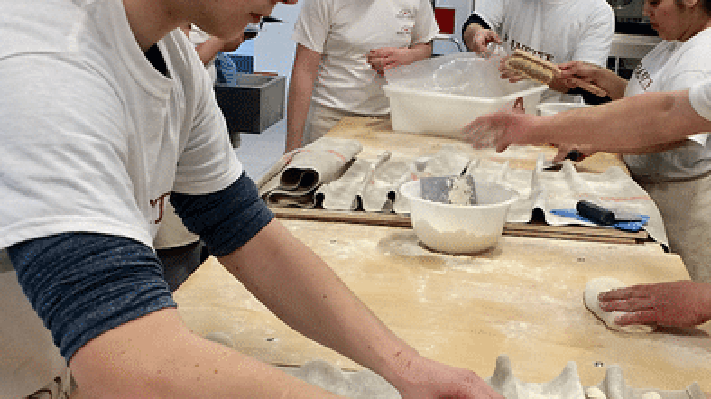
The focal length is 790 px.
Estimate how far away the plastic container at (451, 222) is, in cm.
160.2
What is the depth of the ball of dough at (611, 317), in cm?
138.1
